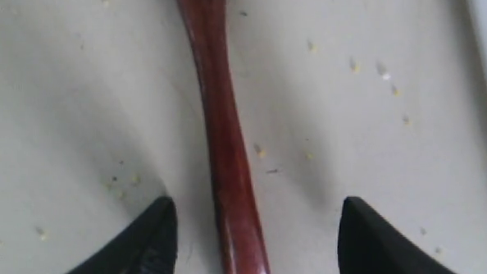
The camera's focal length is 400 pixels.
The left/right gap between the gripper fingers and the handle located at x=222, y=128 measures 1 cm left.
